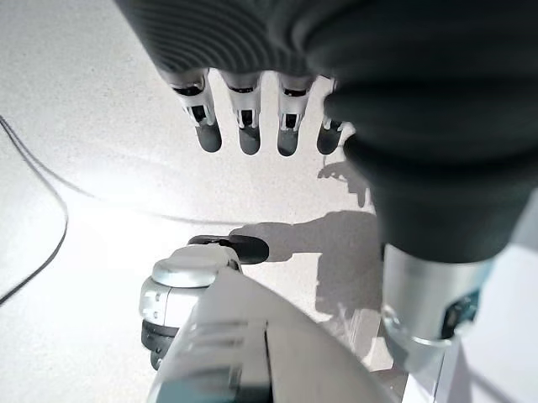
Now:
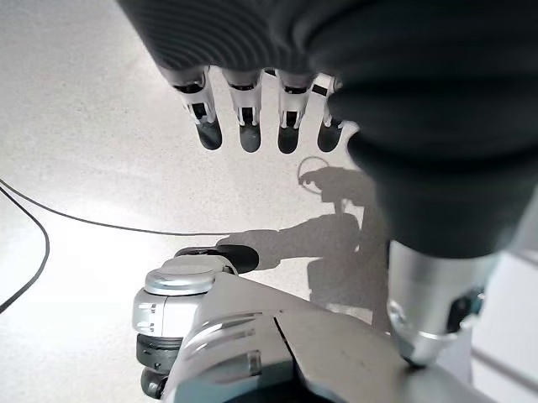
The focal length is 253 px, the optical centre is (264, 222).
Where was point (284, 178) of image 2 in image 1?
[300, 172]
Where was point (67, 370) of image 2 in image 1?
[85, 340]
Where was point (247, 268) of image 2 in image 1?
[257, 259]
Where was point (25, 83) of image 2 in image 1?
[57, 67]
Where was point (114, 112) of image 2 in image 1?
[139, 98]
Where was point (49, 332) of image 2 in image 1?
[70, 303]
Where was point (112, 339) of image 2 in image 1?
[126, 315]
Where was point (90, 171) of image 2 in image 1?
[113, 156]
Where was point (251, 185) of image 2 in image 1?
[267, 177]
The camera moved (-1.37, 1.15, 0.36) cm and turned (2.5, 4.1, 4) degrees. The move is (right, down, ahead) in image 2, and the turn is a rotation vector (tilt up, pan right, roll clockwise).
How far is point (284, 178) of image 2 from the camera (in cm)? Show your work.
In image 1: (300, 172)
Lens distortion: small
Without the rotation = (300, 172) rotated by (-2.5, -4.1, -4) degrees = (278, 182)
Shift in x = 278 - 284 = -6 px, too small to triangulate
Depth ~ 72.0 cm
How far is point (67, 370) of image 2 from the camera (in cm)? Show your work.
In image 1: (85, 340)
Lens distortion: small
Without the rotation = (85, 340) rotated by (-2.5, -4.1, -4) degrees = (62, 375)
Shift in x = 62 - 67 = -5 px, too small to triangulate
Depth ~ 56.0 cm
